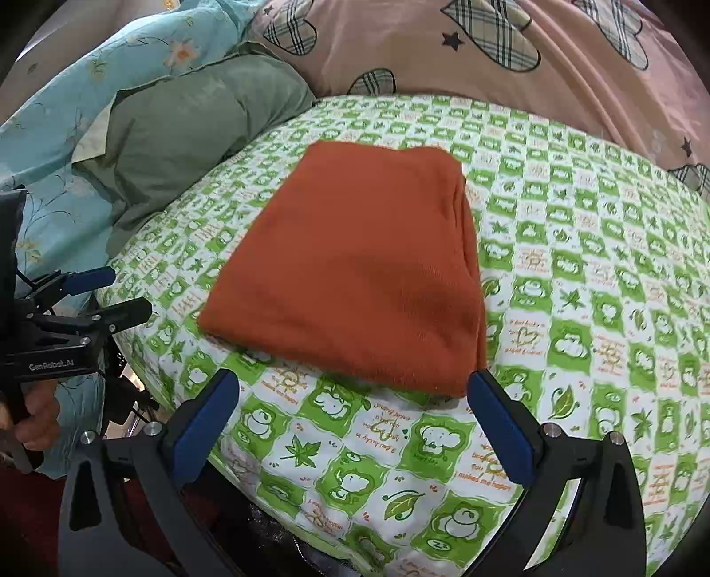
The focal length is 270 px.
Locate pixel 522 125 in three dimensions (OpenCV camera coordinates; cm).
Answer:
(31.4, -31.0, 36.1)

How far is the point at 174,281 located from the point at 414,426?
0.31m

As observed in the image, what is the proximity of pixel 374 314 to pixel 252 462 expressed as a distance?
0.14m

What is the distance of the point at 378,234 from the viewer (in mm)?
224

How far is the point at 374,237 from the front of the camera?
8.73 inches

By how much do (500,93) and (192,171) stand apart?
636 mm

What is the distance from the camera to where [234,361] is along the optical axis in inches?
8.15

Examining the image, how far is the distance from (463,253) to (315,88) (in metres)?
0.63

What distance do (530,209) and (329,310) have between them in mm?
275

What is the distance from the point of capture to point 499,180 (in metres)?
0.31

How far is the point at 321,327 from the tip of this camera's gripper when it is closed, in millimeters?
62

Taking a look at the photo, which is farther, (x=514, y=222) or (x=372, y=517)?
(x=514, y=222)

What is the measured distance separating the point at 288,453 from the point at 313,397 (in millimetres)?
46

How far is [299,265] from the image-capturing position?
217 millimetres

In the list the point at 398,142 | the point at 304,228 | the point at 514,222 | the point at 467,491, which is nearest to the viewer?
the point at 467,491

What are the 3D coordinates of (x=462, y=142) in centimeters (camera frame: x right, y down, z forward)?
(17.2, -23.6, 35.7)

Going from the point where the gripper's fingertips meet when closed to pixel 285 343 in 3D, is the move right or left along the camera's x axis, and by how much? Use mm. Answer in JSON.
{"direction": "left", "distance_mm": 49}

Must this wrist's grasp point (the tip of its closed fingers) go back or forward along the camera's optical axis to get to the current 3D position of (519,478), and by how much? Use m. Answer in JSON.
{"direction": "back", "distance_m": 0.071}

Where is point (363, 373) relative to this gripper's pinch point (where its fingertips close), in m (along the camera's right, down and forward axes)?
(0.006, 0.015, 0.041)

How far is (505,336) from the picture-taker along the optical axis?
0.18 m

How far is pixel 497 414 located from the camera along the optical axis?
8.1cm

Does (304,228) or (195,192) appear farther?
(195,192)

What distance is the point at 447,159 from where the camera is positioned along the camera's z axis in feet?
0.89

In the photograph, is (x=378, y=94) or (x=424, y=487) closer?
(x=424, y=487)

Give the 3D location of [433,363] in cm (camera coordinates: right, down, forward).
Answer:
(5.0, 4.3, 16.0)

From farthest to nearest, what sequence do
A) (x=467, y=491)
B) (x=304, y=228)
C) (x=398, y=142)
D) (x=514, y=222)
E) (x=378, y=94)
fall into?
(x=378, y=94)
(x=398, y=142)
(x=514, y=222)
(x=304, y=228)
(x=467, y=491)

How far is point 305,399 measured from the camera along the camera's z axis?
0.604ft
